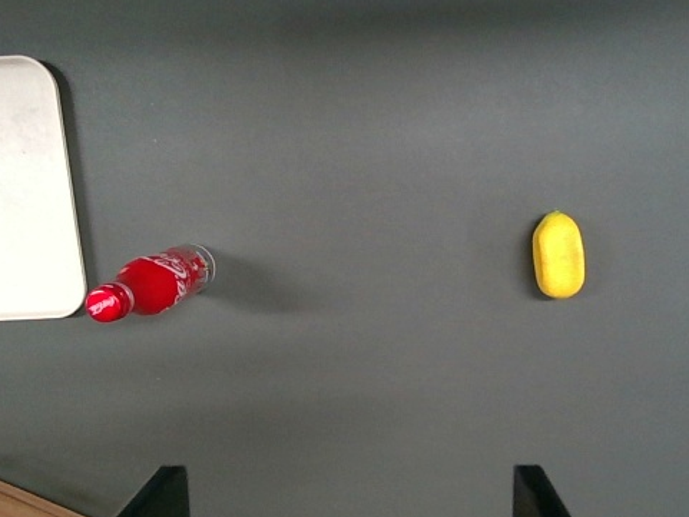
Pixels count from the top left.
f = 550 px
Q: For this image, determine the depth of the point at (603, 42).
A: around 544 mm
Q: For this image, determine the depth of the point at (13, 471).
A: around 643 mm
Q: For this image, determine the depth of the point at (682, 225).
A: around 559 mm
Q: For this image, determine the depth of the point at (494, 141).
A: around 562 mm
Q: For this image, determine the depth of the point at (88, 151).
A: around 593 mm
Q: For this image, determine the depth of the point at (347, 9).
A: around 558 mm
